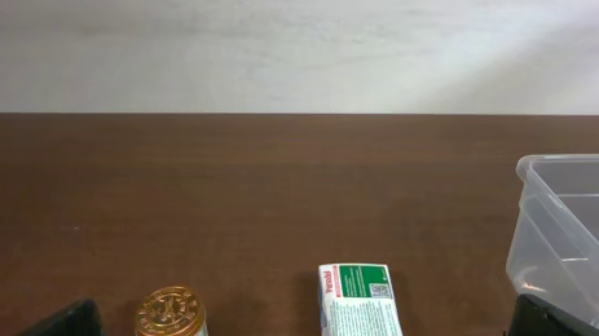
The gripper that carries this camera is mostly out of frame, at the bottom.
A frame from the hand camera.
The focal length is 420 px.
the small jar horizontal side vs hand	Left.
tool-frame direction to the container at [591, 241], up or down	Down.
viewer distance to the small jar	23.5 centimeters.
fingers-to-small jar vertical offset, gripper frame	11.3 centimeters down.
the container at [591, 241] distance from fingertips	20.3 centimeters.
